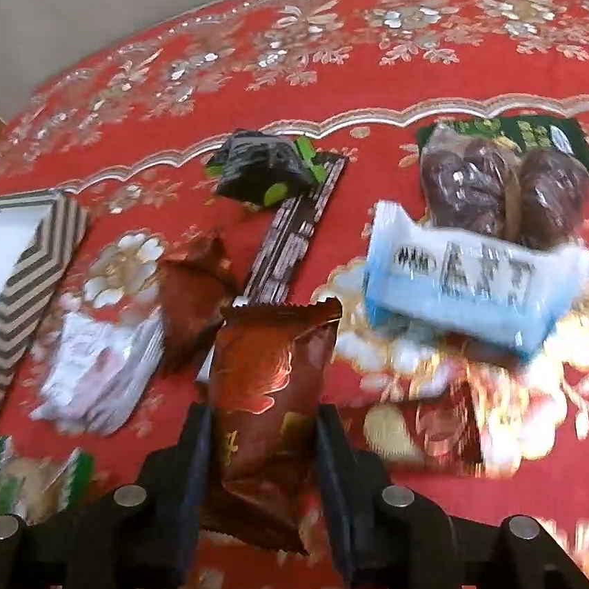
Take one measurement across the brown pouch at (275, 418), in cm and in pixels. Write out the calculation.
True size ≈ 2.8 cm
Edge pixels: (212, 409), (314, 425)
Size in the image = sqrt((314 - 212)^2 + (425 - 409)^2) = 103 px
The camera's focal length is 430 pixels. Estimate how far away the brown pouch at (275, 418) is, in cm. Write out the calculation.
Depth = focal length * true size / size in the image = 430 * 2.8 / 103 = 11.7 cm
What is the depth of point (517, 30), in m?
0.22
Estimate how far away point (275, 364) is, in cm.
11.4
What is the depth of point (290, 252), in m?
0.20
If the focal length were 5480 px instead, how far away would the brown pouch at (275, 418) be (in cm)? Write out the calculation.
Depth = focal length * true size / size in the image = 5480 * 2.8 / 103 = 149.0 cm
